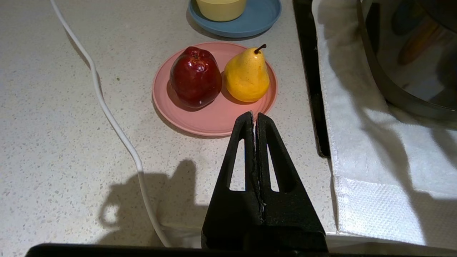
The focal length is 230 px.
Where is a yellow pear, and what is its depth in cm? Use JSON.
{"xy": [246, 74], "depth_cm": 33.1}
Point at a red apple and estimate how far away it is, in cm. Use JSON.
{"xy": [195, 76], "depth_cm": 31.4}
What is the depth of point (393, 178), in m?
0.316
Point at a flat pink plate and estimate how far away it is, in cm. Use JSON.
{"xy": [214, 117], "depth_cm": 36.2}
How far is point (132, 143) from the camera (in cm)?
34.2
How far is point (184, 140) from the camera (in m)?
0.345
